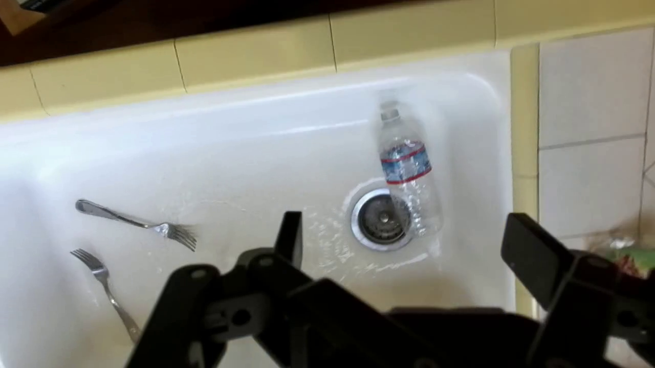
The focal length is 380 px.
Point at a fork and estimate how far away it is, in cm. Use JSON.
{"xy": [174, 231], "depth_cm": 62.8}
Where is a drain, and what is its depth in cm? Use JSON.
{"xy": [378, 224], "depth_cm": 61.5}
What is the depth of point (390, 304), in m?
0.654
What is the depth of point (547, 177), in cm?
42.4
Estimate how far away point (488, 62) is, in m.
0.397
